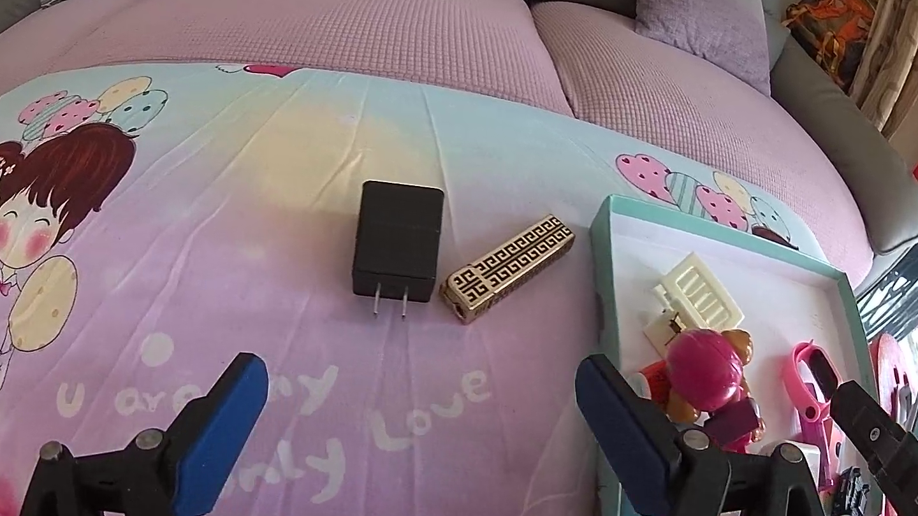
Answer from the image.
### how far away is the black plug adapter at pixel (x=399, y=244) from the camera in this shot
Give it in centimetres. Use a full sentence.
The distance between the lens and the black plug adapter at pixel (x=399, y=244) is 17.7 cm.

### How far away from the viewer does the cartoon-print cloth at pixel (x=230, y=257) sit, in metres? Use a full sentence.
In camera coordinates, the cartoon-print cloth at pixel (x=230, y=257) has a depth of 0.187 m.

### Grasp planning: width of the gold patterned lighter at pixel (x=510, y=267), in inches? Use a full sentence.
Measured across, the gold patterned lighter at pixel (x=510, y=267) comes to 0.9 in.

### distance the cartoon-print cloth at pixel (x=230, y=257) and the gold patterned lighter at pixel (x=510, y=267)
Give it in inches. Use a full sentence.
Going straight from the cartoon-print cloth at pixel (x=230, y=257) to the gold patterned lighter at pixel (x=510, y=267) covers 5.6 in.

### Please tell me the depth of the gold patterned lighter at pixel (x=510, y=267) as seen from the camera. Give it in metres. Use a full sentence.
The gold patterned lighter at pixel (x=510, y=267) is at a depth of 0.189 m.

